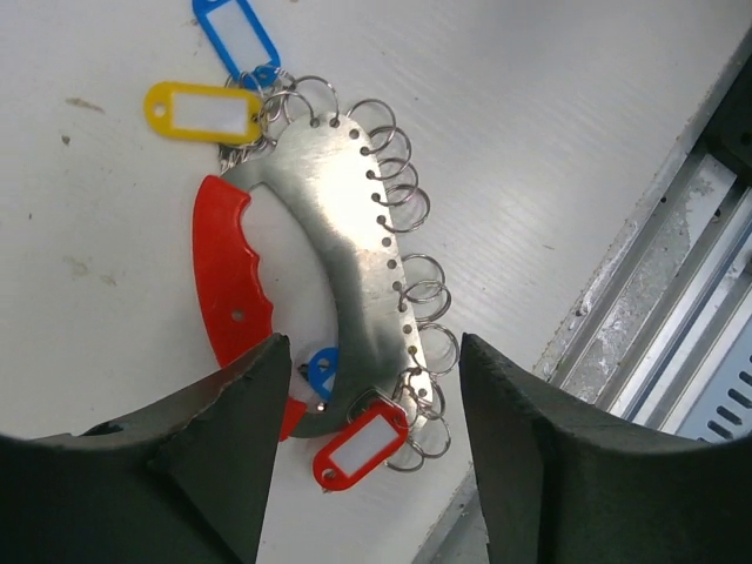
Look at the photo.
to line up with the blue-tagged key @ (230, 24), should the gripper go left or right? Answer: Left.
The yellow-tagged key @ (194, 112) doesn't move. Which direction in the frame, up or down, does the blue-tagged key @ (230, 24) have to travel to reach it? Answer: Down.
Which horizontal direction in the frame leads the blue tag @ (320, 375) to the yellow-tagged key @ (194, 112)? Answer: Left.
